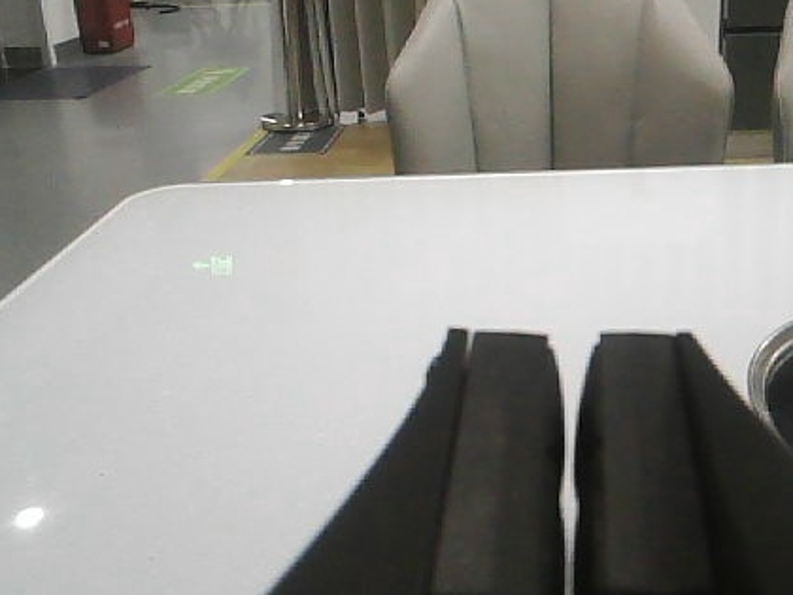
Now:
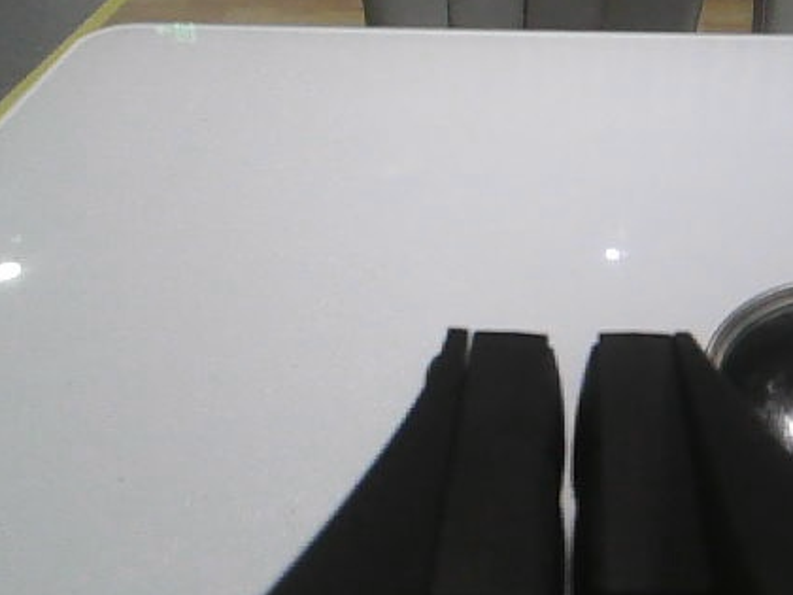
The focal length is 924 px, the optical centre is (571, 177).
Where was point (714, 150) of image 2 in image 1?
[746, 253]
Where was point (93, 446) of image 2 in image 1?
[117, 526]
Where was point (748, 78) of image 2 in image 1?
[774, 196]
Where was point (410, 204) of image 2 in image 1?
[443, 310]
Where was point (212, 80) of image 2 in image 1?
[250, 220]
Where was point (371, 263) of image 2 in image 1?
[404, 359]
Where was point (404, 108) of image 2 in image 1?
[436, 234]
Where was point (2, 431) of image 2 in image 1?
[25, 516]
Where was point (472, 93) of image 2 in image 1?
[503, 220]
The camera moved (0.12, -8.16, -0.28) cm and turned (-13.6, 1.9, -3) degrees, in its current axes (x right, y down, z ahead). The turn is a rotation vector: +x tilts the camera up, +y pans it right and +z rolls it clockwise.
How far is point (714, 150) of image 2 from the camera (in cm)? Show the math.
In image 1: (746, 253)
Lens distortion: small
Corrected for the turn = (746, 253) rotated by (13.6, -1.9, 3) degrees = (717, 41)
Parallax in y = 41 − 150 = -109 px
Pixels from centre = 41 − 177 = -136 px
Depth = (focal length × move down − pixels from centre × move ahead) / parallax = (924 × (-8.16) − (-136) × (-0.28)) / (-109) = (-7539.84 − 38.08) / (-109) = -7577.92 / (-109) = 69.5 cm
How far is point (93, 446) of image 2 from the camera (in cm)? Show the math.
In image 1: (117, 526)
Lens distortion: small
Corrected for the turn = (117, 526) rotated by (13.6, -1.9, 3) degrees = (93, 272)
Parallax in y = 272 − 446 = -174 px
Pixels from centre = 272 − 177 = 95 px
Depth = (focal length × move down − pixels from centre × move ahead) / parallax = (924 × (-8.16) − 95 × (-0.28)) / (-174) = (-7539.84 − (-26.6)) / (-174) = -7513.24 / (-174) = 43.2 cm
